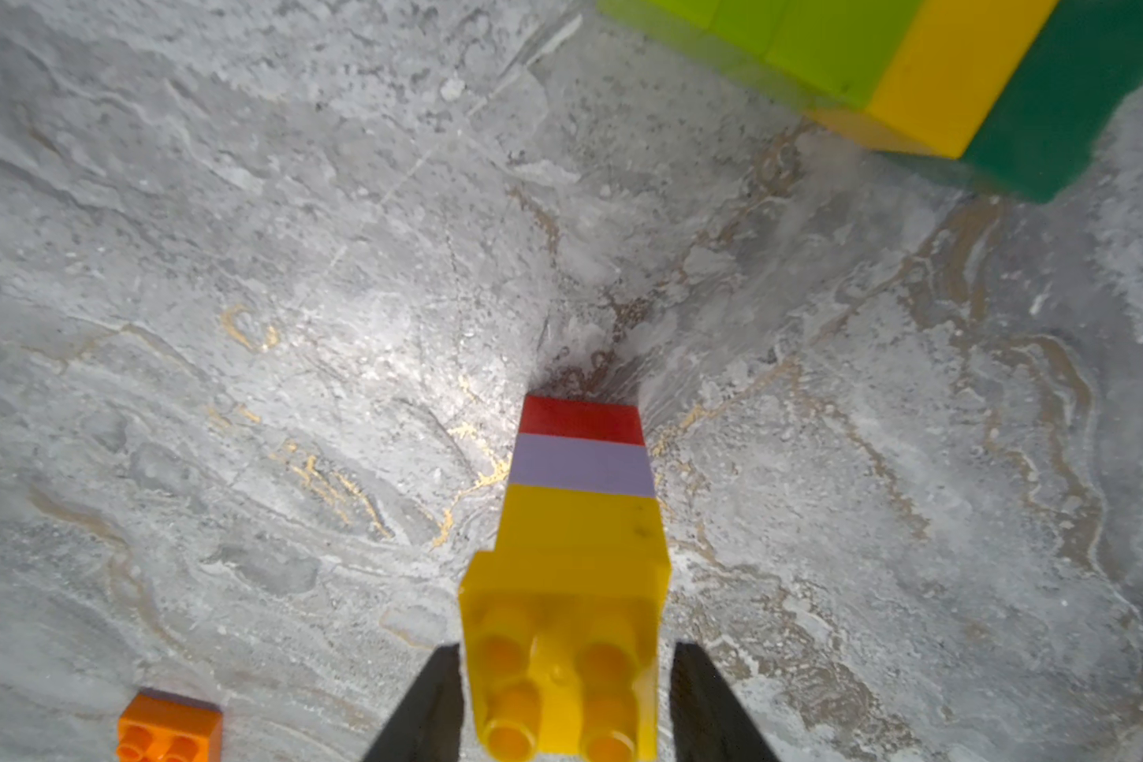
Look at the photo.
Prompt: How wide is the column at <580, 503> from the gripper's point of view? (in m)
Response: 0.032

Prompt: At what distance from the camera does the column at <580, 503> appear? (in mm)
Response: 104

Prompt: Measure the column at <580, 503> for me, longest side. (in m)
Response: 0.075

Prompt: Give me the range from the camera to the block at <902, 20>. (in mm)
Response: 84

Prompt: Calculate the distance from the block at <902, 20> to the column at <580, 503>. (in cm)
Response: 9.4

